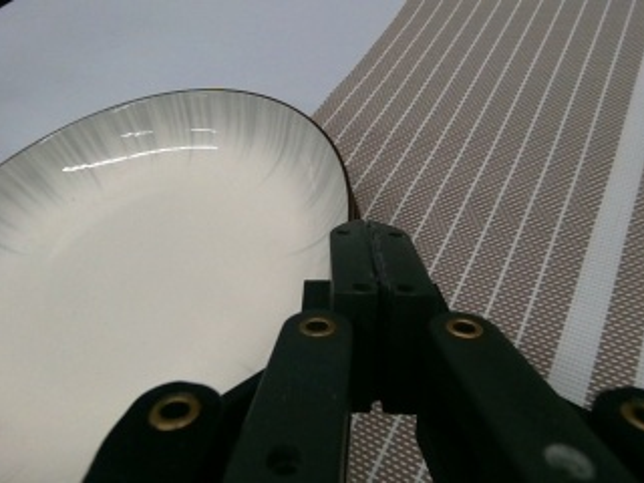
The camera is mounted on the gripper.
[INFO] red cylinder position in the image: Red cylinder not found
[INFO] brown striped placemat pixel: 608,151
